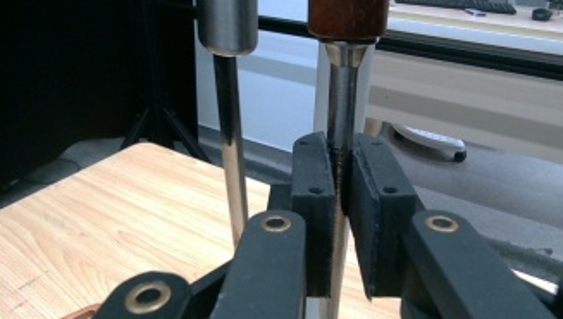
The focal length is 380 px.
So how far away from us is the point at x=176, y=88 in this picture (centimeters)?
161.1 centimeters.
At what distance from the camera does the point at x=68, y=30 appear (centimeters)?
137.0 centimeters.
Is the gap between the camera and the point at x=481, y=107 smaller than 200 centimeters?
Yes.
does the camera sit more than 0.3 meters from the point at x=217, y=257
Yes.
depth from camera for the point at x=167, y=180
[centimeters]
57.5 centimeters.
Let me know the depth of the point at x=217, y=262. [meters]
0.432 meters.
